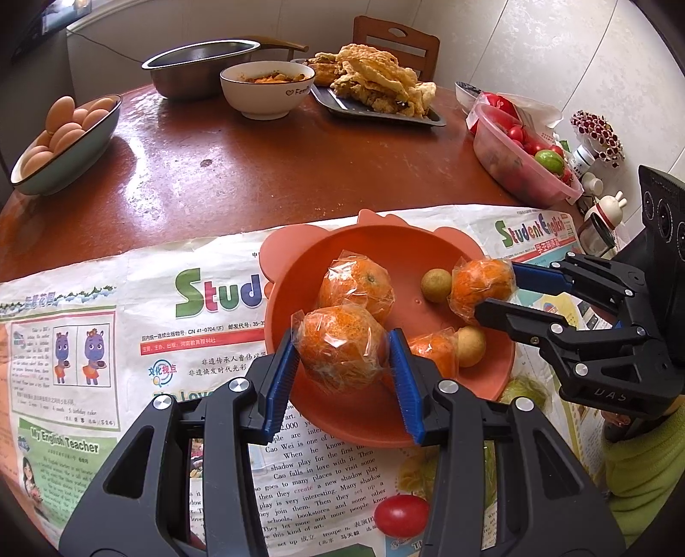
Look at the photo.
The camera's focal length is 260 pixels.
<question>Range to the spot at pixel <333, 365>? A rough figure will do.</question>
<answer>96 millimeters</answer>
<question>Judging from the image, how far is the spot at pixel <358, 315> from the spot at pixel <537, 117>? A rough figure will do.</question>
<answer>505 millimeters</answer>
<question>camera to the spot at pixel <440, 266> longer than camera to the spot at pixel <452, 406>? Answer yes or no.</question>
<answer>yes</answer>
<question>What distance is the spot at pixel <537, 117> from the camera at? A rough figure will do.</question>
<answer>314 millimeters</answer>
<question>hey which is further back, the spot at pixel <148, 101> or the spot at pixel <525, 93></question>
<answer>the spot at pixel <525, 93></answer>
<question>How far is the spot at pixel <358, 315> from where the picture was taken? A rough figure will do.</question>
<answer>105 millimeters</answer>
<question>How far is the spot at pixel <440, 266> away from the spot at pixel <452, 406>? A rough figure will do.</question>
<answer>129 millimeters</answer>
